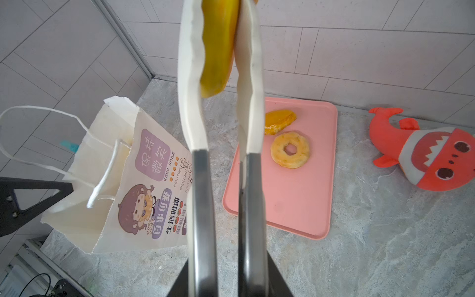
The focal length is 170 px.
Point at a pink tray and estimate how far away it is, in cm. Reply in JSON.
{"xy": [299, 201], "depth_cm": 43.0}
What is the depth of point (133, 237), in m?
0.27
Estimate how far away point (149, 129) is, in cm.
30.5
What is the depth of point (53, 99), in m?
0.53
